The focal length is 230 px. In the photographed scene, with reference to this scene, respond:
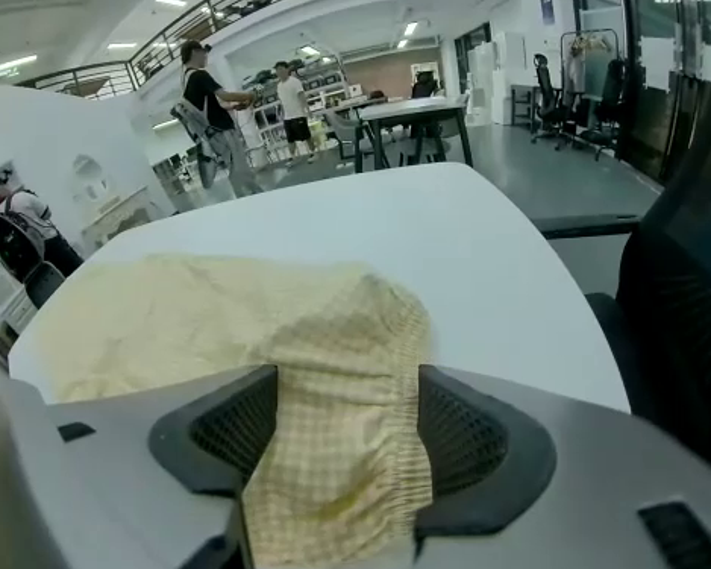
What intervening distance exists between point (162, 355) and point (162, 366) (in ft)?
0.043

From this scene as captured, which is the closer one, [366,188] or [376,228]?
[376,228]

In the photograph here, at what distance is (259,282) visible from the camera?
0.710 feet

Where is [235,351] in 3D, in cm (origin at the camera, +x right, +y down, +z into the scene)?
(-8.8, 5.1, 15.8)

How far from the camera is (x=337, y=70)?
3022 mm

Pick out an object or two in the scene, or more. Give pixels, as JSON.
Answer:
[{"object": "pants", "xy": [337, 463]}]

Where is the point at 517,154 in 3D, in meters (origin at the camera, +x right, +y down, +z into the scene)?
(2.035, -1.545, 2.222)

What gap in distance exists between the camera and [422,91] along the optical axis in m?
2.448

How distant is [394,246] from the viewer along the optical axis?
22.9cm

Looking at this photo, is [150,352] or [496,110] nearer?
[150,352]

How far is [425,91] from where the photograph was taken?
96.89 inches

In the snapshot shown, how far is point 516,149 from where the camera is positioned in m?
2.325

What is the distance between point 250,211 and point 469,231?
36.6 centimetres

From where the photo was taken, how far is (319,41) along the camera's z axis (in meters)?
3.575

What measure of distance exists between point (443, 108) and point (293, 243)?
4.492 feet

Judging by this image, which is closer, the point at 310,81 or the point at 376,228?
the point at 376,228

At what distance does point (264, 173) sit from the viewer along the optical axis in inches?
151.95

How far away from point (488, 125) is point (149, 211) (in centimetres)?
589.9
